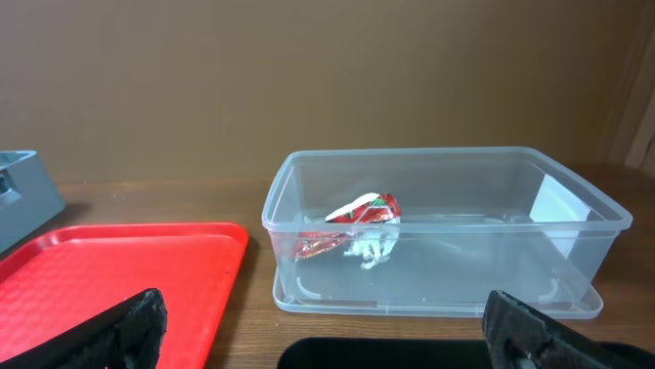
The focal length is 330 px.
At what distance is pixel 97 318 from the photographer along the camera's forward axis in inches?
2.82

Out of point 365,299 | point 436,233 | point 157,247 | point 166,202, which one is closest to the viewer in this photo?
point 436,233

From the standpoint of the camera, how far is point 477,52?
538mm

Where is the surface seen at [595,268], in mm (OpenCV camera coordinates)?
(240, 75, 292)

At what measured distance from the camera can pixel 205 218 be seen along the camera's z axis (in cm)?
50.7

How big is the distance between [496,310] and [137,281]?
0.400 metres

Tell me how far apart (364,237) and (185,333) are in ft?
0.631

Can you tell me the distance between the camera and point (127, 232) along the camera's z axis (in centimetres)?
46.3

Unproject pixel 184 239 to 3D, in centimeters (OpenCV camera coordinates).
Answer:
(-19.1, 7.7, 45.3)

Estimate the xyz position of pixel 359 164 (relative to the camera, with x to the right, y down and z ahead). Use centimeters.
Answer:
(4.7, -2.5, 44.0)

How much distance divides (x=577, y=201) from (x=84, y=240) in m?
0.611

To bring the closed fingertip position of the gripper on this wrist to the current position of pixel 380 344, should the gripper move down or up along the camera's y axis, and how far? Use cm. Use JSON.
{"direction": "down", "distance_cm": 8.7}

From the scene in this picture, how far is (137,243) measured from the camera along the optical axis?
451 millimetres

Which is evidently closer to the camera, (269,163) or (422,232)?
(422,232)

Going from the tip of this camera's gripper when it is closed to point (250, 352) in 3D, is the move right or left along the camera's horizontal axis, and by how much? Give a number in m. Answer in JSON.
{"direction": "left", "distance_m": 0.066}

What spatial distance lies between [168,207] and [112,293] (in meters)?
0.198

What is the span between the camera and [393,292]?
0.344 meters

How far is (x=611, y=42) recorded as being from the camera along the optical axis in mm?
520

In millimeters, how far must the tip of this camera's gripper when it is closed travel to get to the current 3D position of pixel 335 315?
250

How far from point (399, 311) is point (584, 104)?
51.9 cm

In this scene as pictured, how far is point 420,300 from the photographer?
1.088 feet

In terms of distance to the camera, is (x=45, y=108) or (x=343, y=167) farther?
(x=45, y=108)

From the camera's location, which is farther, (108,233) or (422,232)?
(108,233)

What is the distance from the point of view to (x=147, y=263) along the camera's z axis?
1.340ft

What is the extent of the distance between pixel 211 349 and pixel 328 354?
0.116 meters

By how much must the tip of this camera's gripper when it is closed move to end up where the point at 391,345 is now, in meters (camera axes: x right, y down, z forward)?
(0.051, 0.088, 0.155)

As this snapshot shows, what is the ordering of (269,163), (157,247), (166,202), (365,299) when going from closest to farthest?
(365,299), (157,247), (166,202), (269,163)
